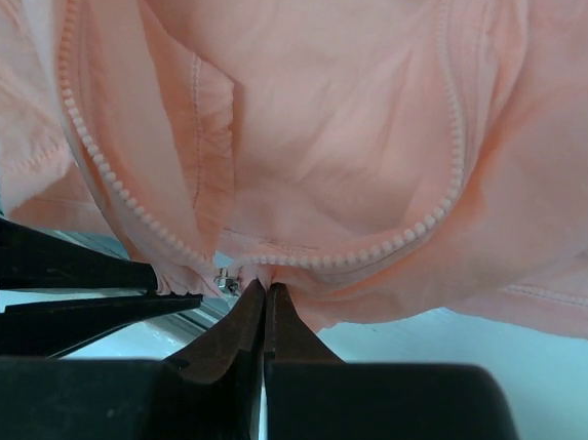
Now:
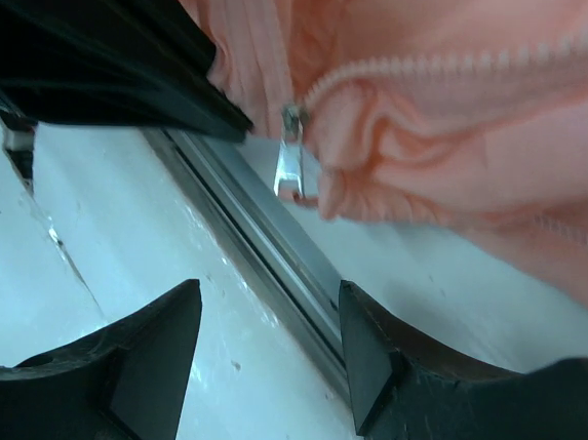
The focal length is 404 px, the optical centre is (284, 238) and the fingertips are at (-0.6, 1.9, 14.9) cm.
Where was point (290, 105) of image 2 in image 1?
[219, 278]
